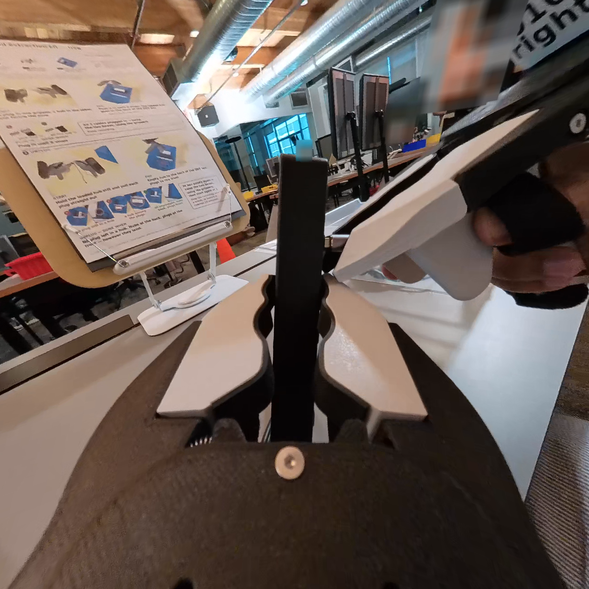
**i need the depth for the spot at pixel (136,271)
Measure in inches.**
15.8 inches.

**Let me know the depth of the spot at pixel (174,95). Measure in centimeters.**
440.7 centimeters.

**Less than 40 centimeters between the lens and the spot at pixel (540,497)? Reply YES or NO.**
YES.

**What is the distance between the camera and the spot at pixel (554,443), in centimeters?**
20.6 centimeters.

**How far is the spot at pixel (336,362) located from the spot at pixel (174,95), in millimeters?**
6006 millimeters.

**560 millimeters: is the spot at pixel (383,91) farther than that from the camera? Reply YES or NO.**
YES.

